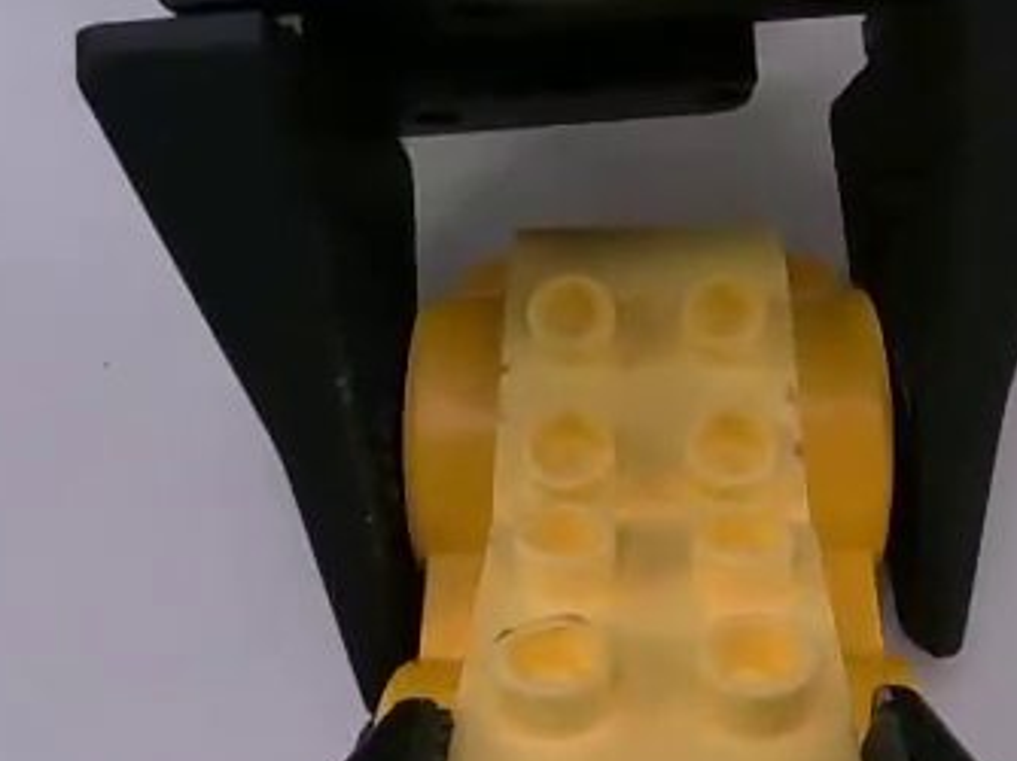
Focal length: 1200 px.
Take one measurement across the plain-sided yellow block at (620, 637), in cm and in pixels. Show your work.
True size ≈ 4.3 cm
Endpoints: (427, 637), (878, 637)
Size in pixels = 878 - 427 = 451 px
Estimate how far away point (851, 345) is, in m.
0.12
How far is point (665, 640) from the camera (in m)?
0.10
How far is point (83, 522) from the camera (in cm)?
16.5
